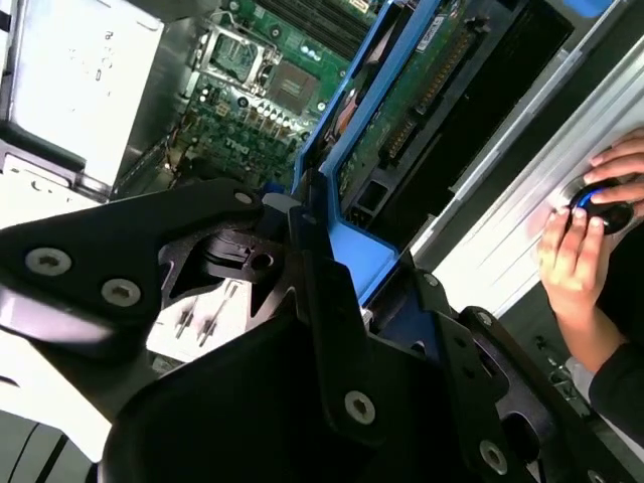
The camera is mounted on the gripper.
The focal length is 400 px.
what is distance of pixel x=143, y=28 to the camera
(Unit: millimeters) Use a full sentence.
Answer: The distance from the camera to pixel x=143, y=28 comes out to 247 mm.
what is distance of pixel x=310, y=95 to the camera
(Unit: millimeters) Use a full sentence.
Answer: The distance from the camera to pixel x=310, y=95 comes out to 405 mm.
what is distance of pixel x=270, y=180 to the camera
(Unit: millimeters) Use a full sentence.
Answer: The distance from the camera to pixel x=270, y=180 comes out to 455 mm.
